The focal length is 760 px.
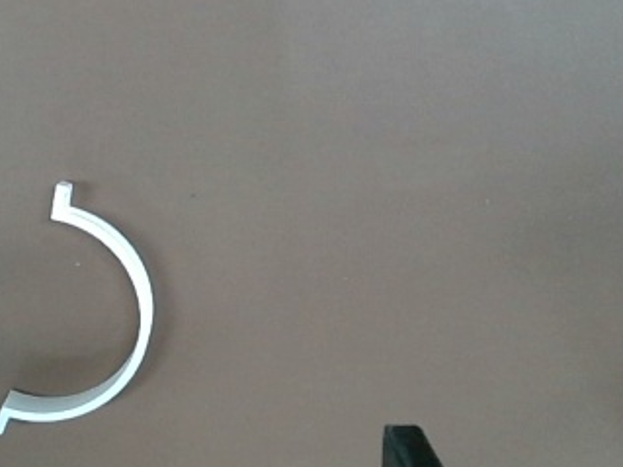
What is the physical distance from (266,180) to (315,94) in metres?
0.072

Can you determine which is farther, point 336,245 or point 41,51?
point 336,245

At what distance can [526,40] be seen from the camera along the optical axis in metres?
0.557

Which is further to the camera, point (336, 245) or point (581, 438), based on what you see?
point (581, 438)

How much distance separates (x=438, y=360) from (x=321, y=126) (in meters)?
0.199

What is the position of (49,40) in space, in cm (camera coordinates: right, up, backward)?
(-18.7, 13.8, -51.4)

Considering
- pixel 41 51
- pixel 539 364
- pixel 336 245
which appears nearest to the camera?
pixel 41 51

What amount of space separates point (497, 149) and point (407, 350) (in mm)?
164

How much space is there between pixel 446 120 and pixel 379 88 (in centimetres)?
5.4

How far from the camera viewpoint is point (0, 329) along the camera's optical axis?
1.809 ft

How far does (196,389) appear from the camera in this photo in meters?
0.580

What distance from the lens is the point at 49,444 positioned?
1.886 ft

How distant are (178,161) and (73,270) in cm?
11.3

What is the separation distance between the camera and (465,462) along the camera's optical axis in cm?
61.9

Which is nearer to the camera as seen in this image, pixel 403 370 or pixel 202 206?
pixel 202 206

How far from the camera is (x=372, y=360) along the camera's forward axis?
59.3cm

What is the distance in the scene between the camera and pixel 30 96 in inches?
20.46

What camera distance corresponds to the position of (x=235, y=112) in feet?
1.776

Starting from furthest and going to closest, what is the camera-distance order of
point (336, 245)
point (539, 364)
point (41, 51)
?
point (539, 364)
point (336, 245)
point (41, 51)

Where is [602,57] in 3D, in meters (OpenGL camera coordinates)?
(0.209, 0.128, -0.567)

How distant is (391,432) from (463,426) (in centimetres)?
47.9

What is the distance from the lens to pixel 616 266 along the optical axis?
60.1 centimetres

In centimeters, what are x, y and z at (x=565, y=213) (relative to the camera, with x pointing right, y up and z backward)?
(18.5, 1.6, -58.8)
